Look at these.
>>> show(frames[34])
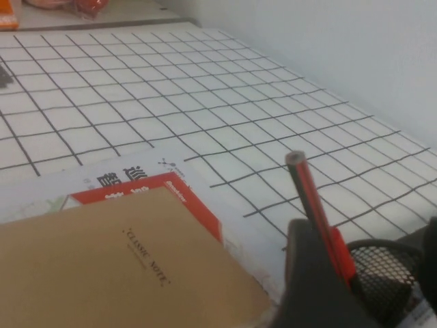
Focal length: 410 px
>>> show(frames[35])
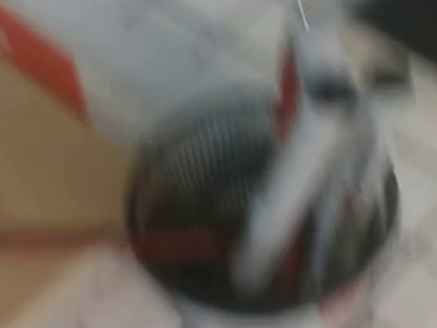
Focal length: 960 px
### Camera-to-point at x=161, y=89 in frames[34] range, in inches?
22.4

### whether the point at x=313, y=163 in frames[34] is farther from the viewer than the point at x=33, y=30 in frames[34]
no

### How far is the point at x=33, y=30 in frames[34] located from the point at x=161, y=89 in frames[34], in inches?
10.7

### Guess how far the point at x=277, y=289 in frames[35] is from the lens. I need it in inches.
14.1

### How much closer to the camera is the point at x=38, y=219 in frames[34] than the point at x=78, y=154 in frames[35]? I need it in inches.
5.3

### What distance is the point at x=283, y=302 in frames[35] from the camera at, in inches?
14.0

